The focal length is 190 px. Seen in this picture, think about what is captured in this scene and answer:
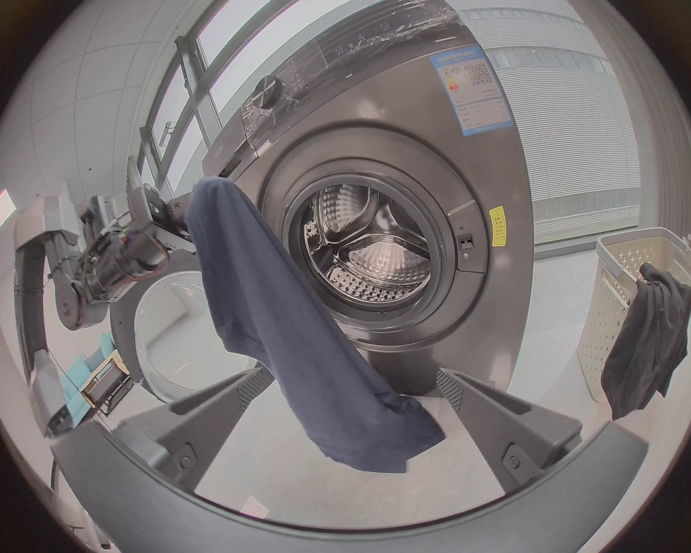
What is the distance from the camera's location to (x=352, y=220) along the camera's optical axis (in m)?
0.607

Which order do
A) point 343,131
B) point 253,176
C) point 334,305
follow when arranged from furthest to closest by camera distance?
point 334,305, point 253,176, point 343,131

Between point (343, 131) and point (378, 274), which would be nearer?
point (343, 131)

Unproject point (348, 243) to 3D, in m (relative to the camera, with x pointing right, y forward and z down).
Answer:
(0.010, 0.663, -0.115)

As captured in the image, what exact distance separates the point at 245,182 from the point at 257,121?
12.7 cm

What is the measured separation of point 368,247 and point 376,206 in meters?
0.151

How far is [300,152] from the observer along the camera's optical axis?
0.864 ft

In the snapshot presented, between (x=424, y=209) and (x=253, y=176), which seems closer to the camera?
(x=424, y=209)

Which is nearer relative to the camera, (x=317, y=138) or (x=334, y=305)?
(x=317, y=138)

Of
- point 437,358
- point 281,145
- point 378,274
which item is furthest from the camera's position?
point 378,274

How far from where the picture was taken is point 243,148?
0.923 ft

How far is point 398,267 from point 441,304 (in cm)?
33.4

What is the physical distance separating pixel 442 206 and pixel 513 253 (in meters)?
0.122

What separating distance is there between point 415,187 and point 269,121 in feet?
0.836

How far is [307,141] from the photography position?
0.247 m

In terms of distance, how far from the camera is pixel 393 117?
0.185 meters

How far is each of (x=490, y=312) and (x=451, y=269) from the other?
0.350ft

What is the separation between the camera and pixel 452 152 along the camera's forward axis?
0.182m

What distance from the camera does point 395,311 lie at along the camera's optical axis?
399mm

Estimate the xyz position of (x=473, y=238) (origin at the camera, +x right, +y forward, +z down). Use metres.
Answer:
(0.176, 0.227, -0.053)

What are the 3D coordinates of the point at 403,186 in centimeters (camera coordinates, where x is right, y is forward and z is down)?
(7.8, 23.4, -12.2)

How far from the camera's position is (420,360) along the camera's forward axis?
1.279ft

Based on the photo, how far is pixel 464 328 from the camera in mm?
299
